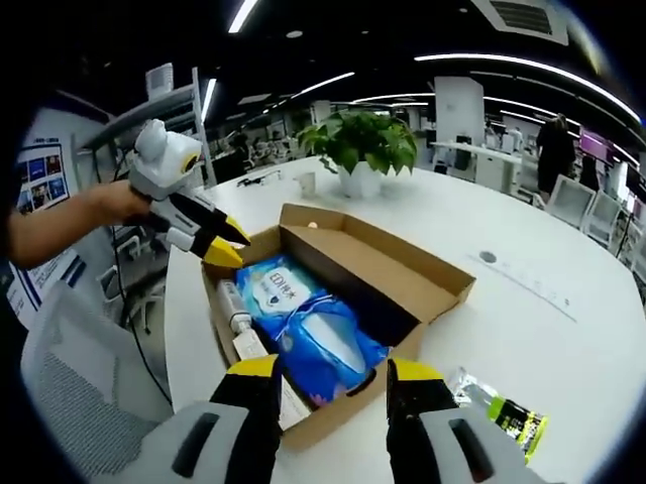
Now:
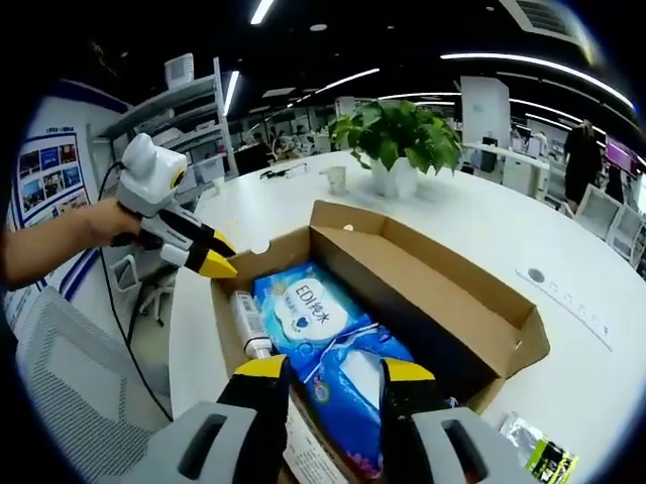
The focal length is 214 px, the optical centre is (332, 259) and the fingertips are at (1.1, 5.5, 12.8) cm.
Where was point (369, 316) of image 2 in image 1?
[326, 290]
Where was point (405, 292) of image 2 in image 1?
[357, 273]
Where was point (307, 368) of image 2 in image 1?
[277, 330]
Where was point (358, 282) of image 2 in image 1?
[319, 267]
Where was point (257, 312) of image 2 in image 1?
[239, 295]
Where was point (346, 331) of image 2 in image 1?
[307, 301]
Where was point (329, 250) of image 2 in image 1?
[296, 244]
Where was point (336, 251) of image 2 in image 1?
[302, 245]
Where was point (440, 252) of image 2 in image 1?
[392, 241]
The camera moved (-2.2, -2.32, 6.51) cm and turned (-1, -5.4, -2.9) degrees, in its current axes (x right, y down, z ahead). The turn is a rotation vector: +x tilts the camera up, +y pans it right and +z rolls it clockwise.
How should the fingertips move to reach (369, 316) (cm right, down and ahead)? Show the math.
In image 1: (326, 290)
Lens distortion: small
Corrected for the turn = (326, 290) rotated by (1, 5.4, 2.9) degrees = (345, 286)
Disparity in y = 286 - 316 = -30 px
Pixels from centre = 286 - 259 = 27 px
Depth = (focal length * move down - pixels from centre * move ahead) / disparity = (214 * (-2.32) - 27 * 6.51) / (-30) = (-496.48 - 175.77) / (-30) = -672.25 / (-30) = 22.4 cm
Right of the camera: about 4.0 cm
Down from the camera: about 6.2 cm
Offset = (right, down, depth) - fingertips = (4.0, 6.2, 22.4) - (1.1, 5.5, 12.8) = (2.9, 0.7, 9.6) cm
Between the fingers? no
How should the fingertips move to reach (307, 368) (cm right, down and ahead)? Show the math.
In image 1: (277, 330)
Lens distortion: too large to triangulate
Depth: about 17.6 cm
Right of the camera: about -2.3 cm
Down from the camera: about 9.9 cm
Offset = (right, down, depth) - fingertips = (-2.3, 9.9, 17.6) - (1.1, 5.5, 12.8) = (-3.4, 4.4, 4.8) cm
Between the fingers? no
